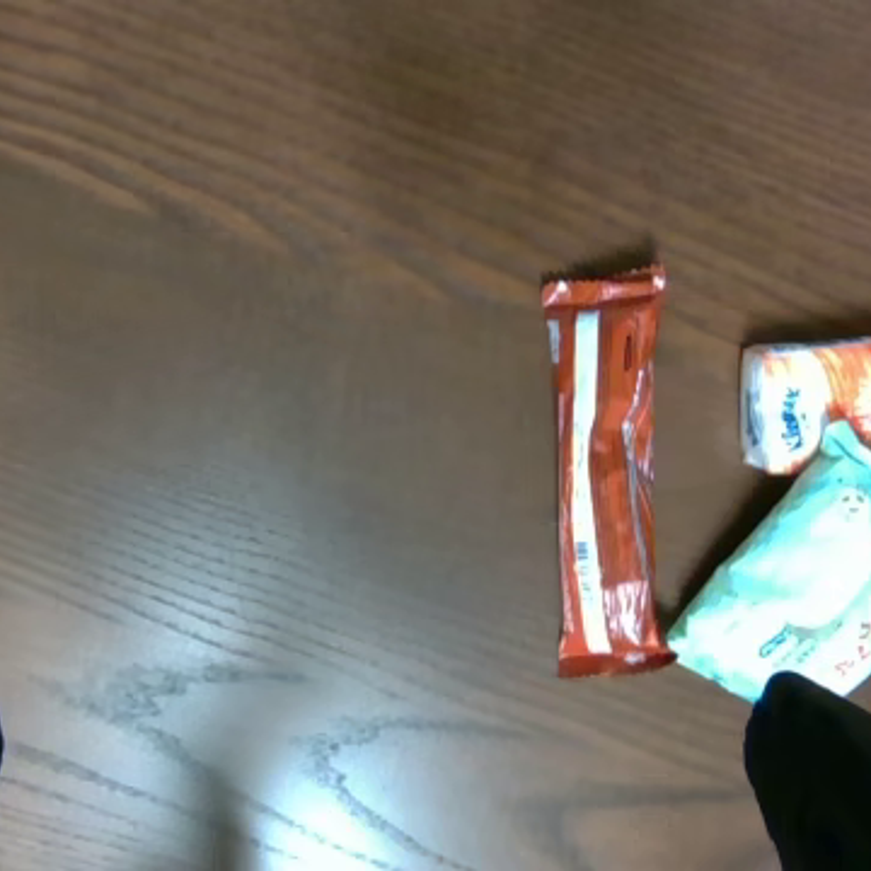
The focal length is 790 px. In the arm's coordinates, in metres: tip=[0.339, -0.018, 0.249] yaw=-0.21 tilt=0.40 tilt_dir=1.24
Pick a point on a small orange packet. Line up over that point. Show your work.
Small orange packet: pixel (862, 383)
Going straight down, the gripper lands at: (337, 476)
Gap right in the image ≈ 0.218 m
Gap up in the image ≈ 0.043 m
Image right, in the arm's axes = (cos(yaw), sin(yaw)) = (cos(-0.21), sin(-0.21)) = (0.978, -0.208)
Image up, in the arm's axes = (-sin(yaw), cos(yaw)) = (0.208, 0.978)
Move = gap right · image right + gap up · image up = 0.218 · (0.978, -0.208) + 0.043 · (0.208, 0.978) = (0.222, -0.003) m
Target = tip + move = (0.339, -0.018) + (0.222, -0.003) = (0.561, -0.021) m
Length of the move = √(0.222² + (-0.003)²) = 0.222 m
Lined up to begin with (within 0.02 m)? 0.222 ≥ 0.02, so no
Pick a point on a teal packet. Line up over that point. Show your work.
Teal packet: pixel (804, 608)
Going straight down, the gripper lands at: (337, 476)
Gap right in the image ≈ 0.195 m
Gap up in the image ≈ -0.051 m
Image right, in the arm's axes = (cos(yaw), sin(yaw)) = (cos(-0.21), sin(-0.21)) = (0.978, -0.208)
Image up, in the arm's axes = (-sin(yaw), cos(yaw)) = (0.208, 0.978)
Move = gap right · image right + gap up · image up = 0.195 · (0.978, -0.208) + (-0.051) · (0.208, 0.978) = (0.180, -0.090) m
Target = tip + move = (0.339, -0.018) + (0.180, -0.090) = (0.519, -0.108) m
Length of the move = √(0.180² + (-0.090)²) = 0.201 m
Lined up to begin with (within 0.02 m)? 0.201 ≥ 0.02, so no
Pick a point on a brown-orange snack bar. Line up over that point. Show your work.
Brown-orange snack bar: pixel (603, 310)
Going straight down, the gripper lands at: (337, 476)
Gap right in the image ≈ 0.113 m
Gap up in the image ≈ 0.074 m
Image right, in the arm's axes = (cos(yaw), sin(yaw)) = (cos(-0.21), sin(-0.21)) = (0.978, -0.208)
Image up, in the arm's axes = (-sin(yaw), cos(yaw)) = (0.208, 0.978)
Move = gap right · image right + gap up · image up = 0.113 · (0.978, -0.208) + 0.074 · (0.208, 0.978) = (0.126, 0.049) m
Target = tip + move = (0.339, -0.018) + (0.126, 0.049) = (0.465, 0.031) m
Length of the move = √(0.126² + 0.049²) = 0.135 m
Lined up to begin with (within 0.02 m)? 0.135 ≥ 0.02, so no
